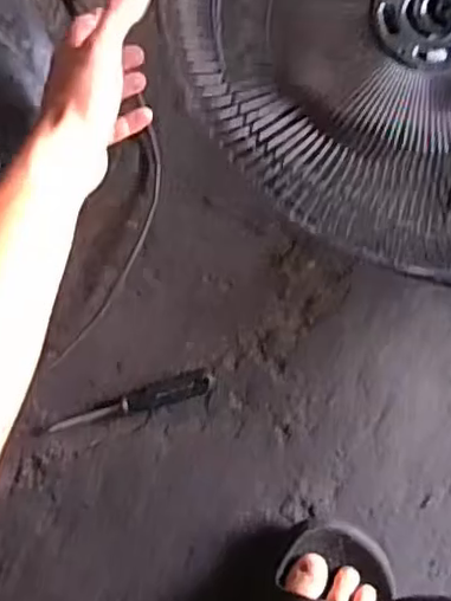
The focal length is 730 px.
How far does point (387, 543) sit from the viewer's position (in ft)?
2.104

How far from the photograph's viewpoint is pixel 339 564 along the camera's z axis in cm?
61.5

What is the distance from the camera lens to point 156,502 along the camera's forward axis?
2.080ft

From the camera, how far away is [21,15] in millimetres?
600

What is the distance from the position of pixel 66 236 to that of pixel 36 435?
0.868ft

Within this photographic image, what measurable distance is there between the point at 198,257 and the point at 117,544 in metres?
0.258

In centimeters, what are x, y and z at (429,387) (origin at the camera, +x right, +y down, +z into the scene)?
(17.8, 7.6, 64.7)

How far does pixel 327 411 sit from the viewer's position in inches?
25.30

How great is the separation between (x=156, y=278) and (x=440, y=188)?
24.8 cm

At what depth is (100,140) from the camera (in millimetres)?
442

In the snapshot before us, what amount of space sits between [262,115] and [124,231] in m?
0.162

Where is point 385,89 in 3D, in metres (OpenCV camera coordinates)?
(0.128, -0.170, 0.583)

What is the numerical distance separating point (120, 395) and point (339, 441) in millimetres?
196

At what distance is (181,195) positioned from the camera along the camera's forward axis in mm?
633

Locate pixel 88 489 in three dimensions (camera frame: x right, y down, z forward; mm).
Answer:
(-119, 162, 628)

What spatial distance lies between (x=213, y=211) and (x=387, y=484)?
0.283m

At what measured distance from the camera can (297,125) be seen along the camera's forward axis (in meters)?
0.564

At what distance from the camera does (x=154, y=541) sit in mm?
633
